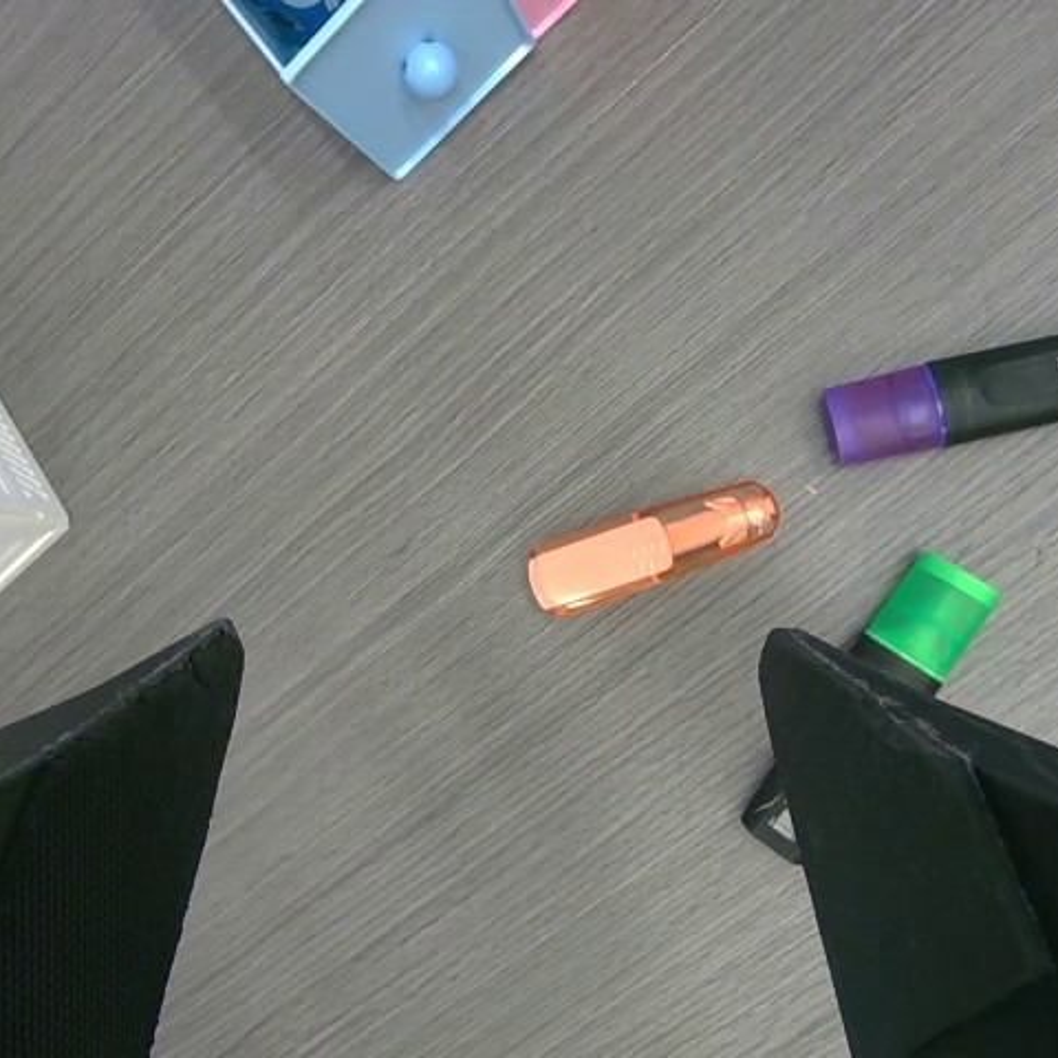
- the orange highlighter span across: 2.3 cm.
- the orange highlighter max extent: 8.6 cm.
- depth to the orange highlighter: 29.0 cm.
